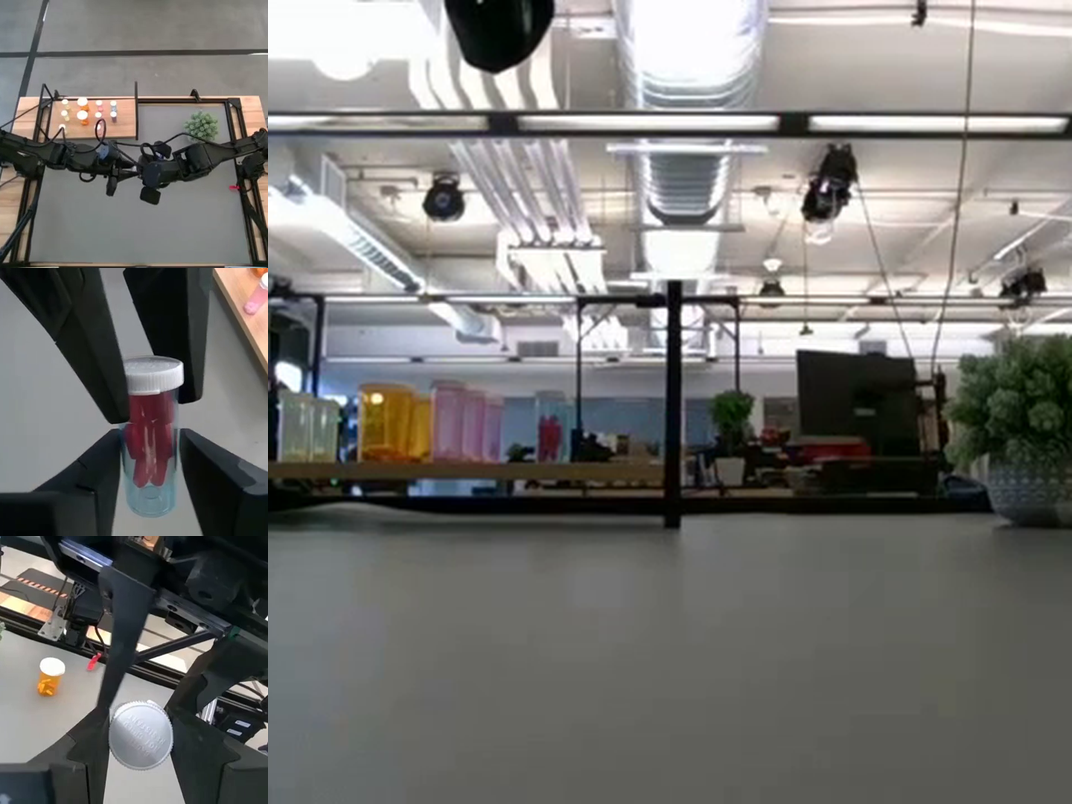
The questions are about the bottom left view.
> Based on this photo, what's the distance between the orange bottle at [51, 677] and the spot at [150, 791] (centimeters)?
Straight line: 26.0 centimeters.
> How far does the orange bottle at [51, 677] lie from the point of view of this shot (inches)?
I'd say 17.0 inches.
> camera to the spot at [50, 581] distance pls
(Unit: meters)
2.739 meters from the camera.
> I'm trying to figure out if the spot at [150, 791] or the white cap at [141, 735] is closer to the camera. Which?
The closer one is the white cap at [141, 735].
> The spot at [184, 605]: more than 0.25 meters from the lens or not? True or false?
False
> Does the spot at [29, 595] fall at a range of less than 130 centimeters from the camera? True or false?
False
